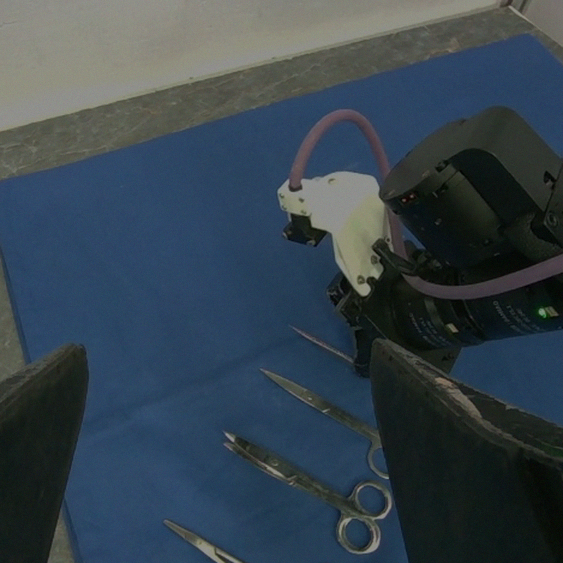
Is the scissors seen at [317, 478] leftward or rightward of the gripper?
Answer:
right
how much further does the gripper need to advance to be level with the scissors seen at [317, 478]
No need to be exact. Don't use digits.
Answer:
two inches
